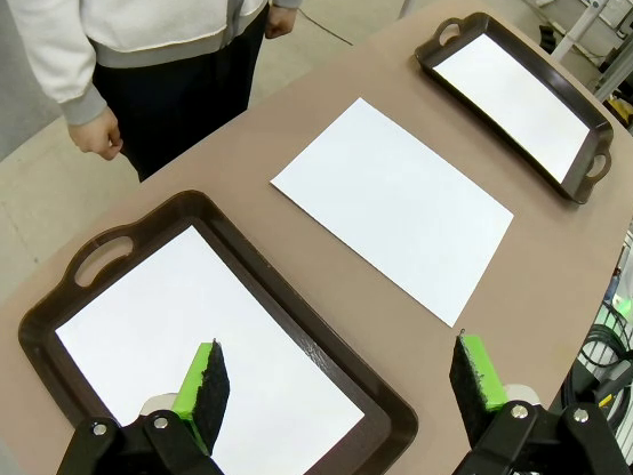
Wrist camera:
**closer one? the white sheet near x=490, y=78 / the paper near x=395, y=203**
I'd say the paper.

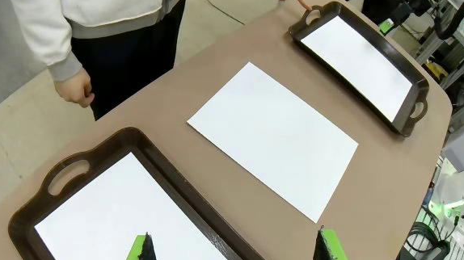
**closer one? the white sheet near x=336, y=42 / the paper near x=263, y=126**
I'd say the paper.

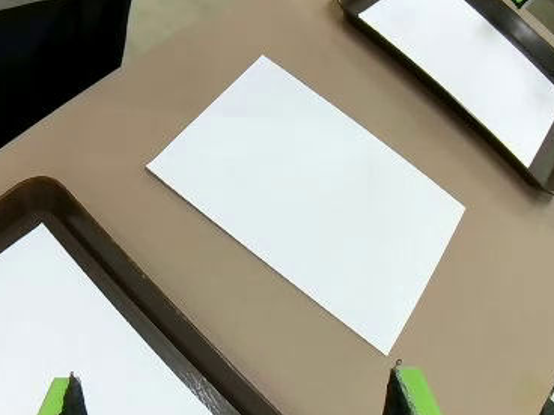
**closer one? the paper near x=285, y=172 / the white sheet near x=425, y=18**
I'd say the paper.

